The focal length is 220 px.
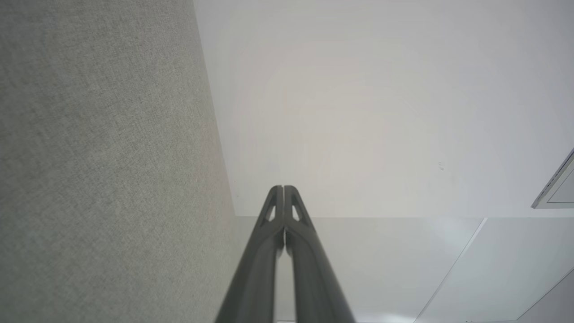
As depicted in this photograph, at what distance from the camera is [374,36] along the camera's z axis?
0.49 metres

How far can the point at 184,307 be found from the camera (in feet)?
0.89

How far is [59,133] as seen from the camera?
12.9 centimetres

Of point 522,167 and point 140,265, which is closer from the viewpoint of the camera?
point 140,265

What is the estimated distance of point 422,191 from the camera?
27.90 inches

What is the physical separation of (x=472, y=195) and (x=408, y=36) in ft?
1.87

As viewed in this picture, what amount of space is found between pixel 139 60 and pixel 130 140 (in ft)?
0.26

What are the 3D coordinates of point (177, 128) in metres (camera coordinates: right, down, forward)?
(-0.130, -0.033, 0.265)

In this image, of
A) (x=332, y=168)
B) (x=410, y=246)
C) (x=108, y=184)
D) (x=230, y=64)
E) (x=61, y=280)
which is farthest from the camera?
(x=410, y=246)

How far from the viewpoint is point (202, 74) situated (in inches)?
13.87

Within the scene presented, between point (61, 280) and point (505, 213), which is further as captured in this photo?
point (505, 213)

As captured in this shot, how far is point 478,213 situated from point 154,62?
1.00 meters

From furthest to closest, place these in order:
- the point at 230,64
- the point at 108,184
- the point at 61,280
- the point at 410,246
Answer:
the point at 410,246
the point at 230,64
the point at 108,184
the point at 61,280

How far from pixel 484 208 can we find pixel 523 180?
145 mm

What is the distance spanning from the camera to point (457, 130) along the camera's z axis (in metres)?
0.60

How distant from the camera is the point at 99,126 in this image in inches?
6.22

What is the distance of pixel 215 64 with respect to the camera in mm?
540

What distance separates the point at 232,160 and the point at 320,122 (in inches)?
11.56

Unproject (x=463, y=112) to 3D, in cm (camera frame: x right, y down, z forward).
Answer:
(47.3, -11.4, 57.0)

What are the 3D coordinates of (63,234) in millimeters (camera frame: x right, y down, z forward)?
(-138, 49, 130)

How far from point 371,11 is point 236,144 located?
0.47 metres

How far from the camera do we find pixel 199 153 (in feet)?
1.07

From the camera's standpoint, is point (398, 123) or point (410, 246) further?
point (410, 246)
